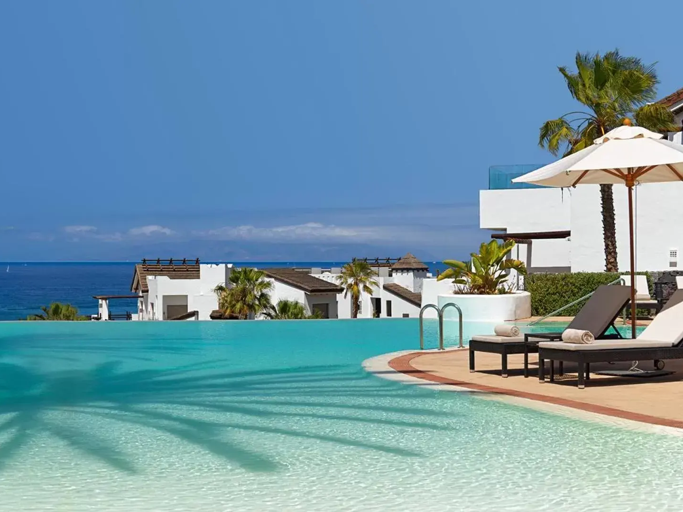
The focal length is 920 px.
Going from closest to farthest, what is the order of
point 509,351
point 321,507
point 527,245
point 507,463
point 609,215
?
1. point 321,507
2. point 507,463
3. point 509,351
4. point 609,215
5. point 527,245

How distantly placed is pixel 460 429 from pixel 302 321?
16335mm

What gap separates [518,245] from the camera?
130ft

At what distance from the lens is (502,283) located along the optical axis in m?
24.5

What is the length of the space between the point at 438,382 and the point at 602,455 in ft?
13.6

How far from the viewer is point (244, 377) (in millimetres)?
12810

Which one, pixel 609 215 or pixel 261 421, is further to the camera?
pixel 609 215

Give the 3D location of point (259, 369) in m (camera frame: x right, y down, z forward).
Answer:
(-1.22, 1.70, 13.76)

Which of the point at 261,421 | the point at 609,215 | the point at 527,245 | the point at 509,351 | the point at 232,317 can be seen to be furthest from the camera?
the point at 232,317

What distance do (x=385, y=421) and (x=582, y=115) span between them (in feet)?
73.3

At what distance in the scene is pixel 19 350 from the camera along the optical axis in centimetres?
1791

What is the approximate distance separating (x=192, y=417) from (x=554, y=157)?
23454mm

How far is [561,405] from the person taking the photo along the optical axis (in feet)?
32.0

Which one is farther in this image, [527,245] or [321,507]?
[527,245]

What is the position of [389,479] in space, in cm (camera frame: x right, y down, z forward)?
(35, 166, 686)

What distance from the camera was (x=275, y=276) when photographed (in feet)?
219

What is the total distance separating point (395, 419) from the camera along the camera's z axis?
9.25 m

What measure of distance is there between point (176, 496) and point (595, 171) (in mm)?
9915

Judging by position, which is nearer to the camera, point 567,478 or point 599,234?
point 567,478

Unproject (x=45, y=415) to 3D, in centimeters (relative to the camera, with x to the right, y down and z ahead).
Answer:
(-316, 170, 979)

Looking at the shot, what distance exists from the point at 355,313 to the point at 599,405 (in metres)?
60.1

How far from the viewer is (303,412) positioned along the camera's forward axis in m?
9.70

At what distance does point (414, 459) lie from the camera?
749 cm
